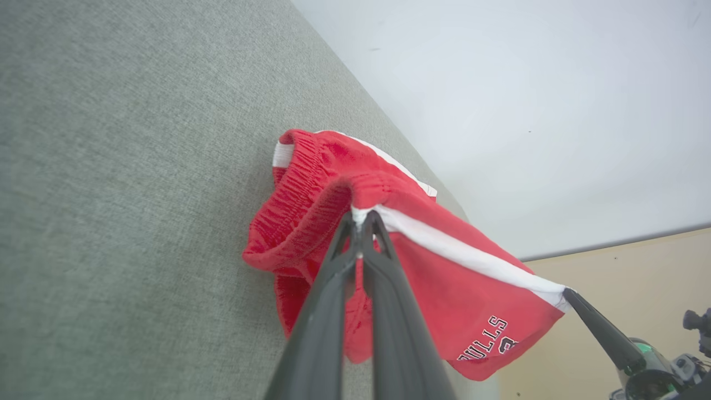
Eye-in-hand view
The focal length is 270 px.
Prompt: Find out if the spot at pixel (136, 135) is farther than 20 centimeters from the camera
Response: no

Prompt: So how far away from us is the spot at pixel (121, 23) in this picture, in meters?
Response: approximately 0.129 meters

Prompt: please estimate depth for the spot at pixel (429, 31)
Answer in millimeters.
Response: approximately 467 millimeters

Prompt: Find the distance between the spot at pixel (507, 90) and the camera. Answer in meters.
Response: approximately 0.557 meters

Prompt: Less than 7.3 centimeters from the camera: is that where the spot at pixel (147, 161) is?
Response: no

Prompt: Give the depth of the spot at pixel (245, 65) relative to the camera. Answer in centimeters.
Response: approximately 19.2 centimeters

